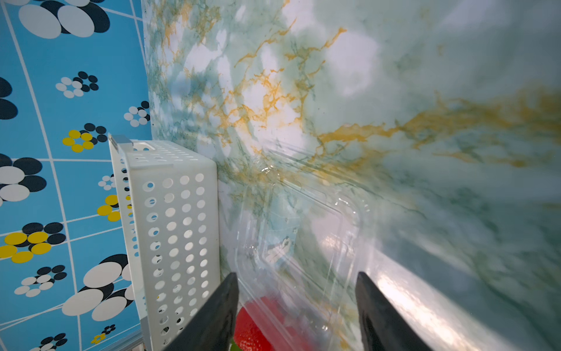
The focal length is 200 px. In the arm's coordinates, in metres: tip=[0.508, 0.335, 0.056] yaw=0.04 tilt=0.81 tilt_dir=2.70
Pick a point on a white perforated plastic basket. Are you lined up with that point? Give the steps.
White perforated plastic basket: pixel (166, 180)
Where the gripper would land if lowered vertically: (336, 250)
Gap right in the picture ≈ -0.157 m
Gap up in the picture ≈ 0.030 m
Picture right, in the arm's axes = (cos(yaw), sin(yaw)) = (cos(0.04), sin(0.04)) = (0.999, 0.040)
Picture up, in the arm's axes = (-sin(yaw), cos(yaw)) = (-0.040, 0.999)
Move = gap right × picture right + gap up × picture up = -0.157 × (0.999, 0.040) + 0.030 × (-0.040, 0.999) = (-0.158, 0.024) m
New position = tip + move = (0.508, 0.335) + (-0.158, 0.024) = (0.350, 0.359) m
Length of the move = √((-0.158)² + 0.024²) = 0.160 m
Lined up (within 0.02 m)? 0.160 ≥ 0.02, so no
